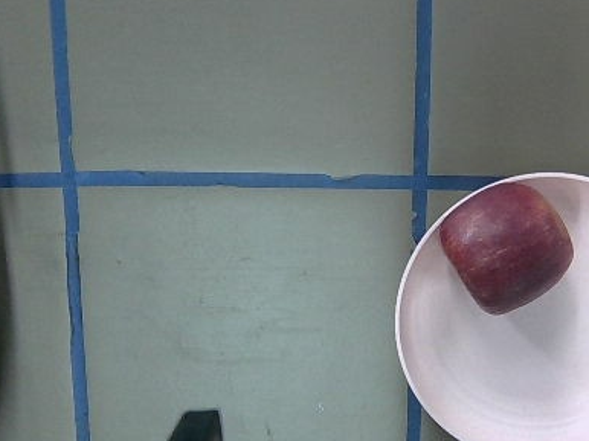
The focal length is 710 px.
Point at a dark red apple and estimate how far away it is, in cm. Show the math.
Location: (505, 243)
Edges: (478, 194), (539, 296)
Apparent span = √((539 − 478)² + (296 − 194)²) = 119 px
True span ≈ 7.0 cm
Distance = focal length × true span ÷ apparent span = 710 × 7.0 ÷ 119 = 41.8 cm
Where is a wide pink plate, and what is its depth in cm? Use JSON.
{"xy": [553, 380], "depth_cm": 49.7}
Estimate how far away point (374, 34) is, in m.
0.466
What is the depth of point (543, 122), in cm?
47.4
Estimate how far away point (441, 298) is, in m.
0.483
